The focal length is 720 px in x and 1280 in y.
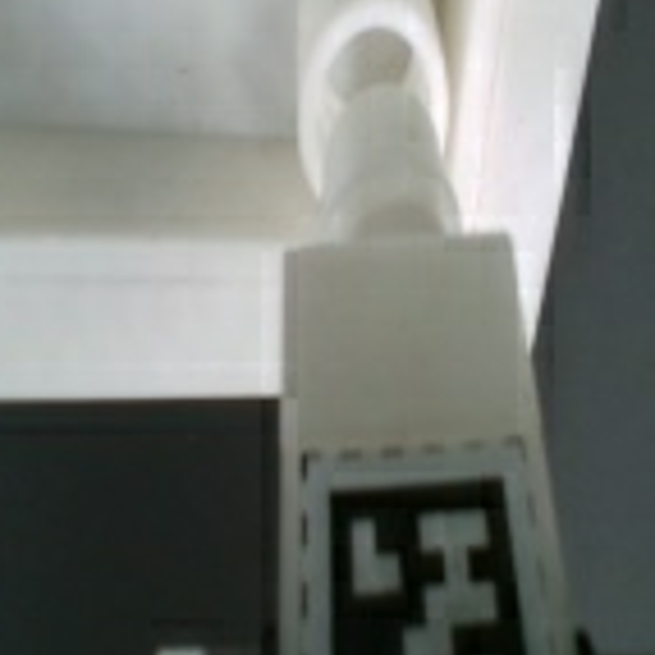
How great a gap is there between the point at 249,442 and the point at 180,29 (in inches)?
3.21

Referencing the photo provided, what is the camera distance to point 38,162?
17.5 cm

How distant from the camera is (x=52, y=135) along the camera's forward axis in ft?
0.595

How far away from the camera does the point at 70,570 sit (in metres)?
0.243

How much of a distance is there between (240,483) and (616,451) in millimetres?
126

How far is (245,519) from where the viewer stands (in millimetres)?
241

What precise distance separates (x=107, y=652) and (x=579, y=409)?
16.9 centimetres

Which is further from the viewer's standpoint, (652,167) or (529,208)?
(652,167)

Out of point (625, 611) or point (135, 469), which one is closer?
point (135, 469)

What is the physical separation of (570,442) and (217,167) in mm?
131

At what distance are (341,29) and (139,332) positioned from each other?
0.207 feet

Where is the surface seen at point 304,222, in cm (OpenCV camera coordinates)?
(-0.5, -1.4, 17.3)

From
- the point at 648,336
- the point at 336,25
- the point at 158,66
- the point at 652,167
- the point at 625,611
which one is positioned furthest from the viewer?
the point at 625,611

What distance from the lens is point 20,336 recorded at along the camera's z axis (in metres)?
0.172

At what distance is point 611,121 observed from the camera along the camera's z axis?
0.636ft

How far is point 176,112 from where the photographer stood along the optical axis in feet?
0.600

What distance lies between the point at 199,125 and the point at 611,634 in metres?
0.197

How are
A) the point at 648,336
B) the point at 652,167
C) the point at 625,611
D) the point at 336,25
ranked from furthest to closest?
1. the point at 625,611
2. the point at 648,336
3. the point at 652,167
4. the point at 336,25

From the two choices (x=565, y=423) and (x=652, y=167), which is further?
(x=565, y=423)

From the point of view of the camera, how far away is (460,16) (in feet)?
0.513

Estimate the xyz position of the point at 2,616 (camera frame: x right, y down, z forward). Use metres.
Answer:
(-0.107, 0.054, 0.249)

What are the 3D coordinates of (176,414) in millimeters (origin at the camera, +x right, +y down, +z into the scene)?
(-46, 15, 223)

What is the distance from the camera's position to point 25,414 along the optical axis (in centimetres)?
21.9
